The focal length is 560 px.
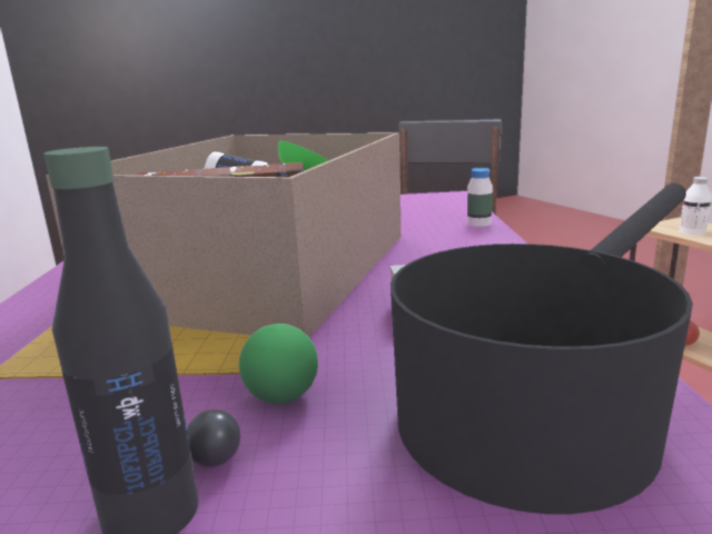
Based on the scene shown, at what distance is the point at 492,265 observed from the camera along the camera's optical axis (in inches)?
19.44

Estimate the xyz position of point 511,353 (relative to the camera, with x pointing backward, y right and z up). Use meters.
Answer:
(-0.312, 0.087, -0.048)

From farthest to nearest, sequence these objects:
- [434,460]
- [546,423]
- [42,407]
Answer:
[42,407] → [434,460] → [546,423]

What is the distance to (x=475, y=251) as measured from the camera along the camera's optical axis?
1.601ft

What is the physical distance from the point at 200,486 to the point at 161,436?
8.0 centimetres

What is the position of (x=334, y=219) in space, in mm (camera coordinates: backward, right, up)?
(-634, -25, 54)

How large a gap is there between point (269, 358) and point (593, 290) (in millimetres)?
273

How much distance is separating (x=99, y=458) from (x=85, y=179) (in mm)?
155

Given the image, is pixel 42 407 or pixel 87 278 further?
pixel 42 407

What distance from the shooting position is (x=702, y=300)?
8.331 ft

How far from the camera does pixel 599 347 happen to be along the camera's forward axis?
30.3 centimetres

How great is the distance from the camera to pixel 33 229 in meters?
1.226

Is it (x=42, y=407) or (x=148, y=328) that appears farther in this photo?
(x=42, y=407)

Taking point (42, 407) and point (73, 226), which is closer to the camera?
point (73, 226)

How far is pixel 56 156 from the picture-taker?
0.892 ft

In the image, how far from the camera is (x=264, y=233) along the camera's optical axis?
0.551 m

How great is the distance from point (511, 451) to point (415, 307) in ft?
0.520

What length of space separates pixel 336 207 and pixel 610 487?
40.2cm

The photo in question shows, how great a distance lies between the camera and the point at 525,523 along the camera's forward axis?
33.7 cm

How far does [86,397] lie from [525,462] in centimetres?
25.3

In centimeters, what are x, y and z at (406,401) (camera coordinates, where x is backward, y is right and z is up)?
(-39.0, 3.5, -9.4)

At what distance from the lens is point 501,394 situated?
323mm

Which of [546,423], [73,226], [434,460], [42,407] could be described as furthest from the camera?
[42,407]
